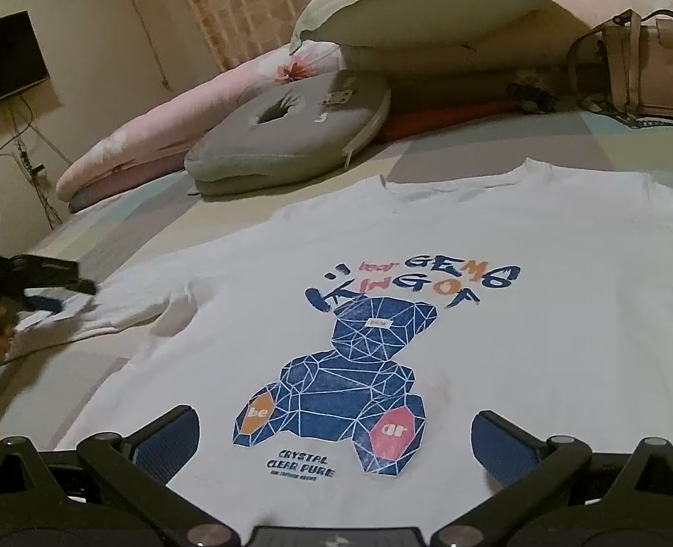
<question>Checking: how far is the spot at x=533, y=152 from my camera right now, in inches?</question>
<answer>16.7 inches</answer>
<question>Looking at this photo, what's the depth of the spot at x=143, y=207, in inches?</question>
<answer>32.6 inches</answer>
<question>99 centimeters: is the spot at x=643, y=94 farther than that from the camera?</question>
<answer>no</answer>
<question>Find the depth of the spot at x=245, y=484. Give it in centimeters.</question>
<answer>18.4 centimeters</answer>
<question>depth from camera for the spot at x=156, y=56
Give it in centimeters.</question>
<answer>237.2 centimeters</answer>
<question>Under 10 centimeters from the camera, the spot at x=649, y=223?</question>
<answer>no</answer>
